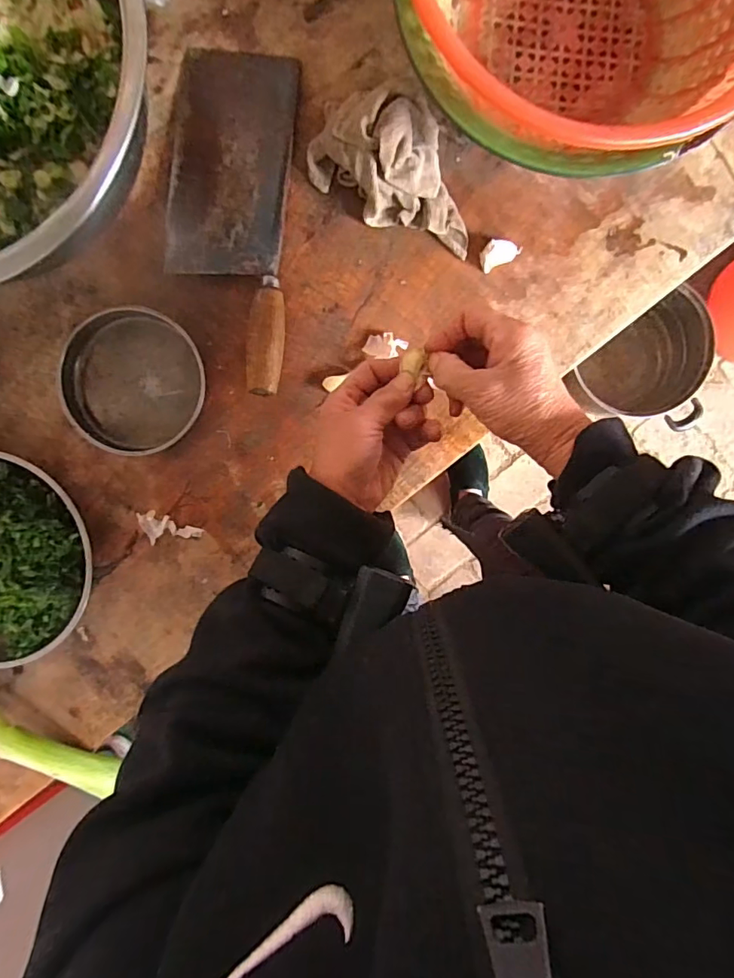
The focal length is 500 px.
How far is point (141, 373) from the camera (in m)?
0.45
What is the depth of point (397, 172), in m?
0.40
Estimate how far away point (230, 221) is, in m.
0.42
